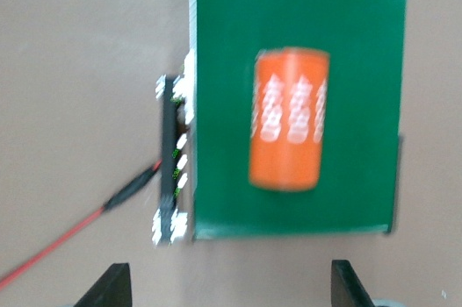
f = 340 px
L/R of the orange cylinder at column 288, row 118 w.r.t. gripper ... right
Fingers up or down in cam image for the orange cylinder at column 288, row 118 ... up
the orange cylinder at column 288, row 118 distance to camera ... 0.22m
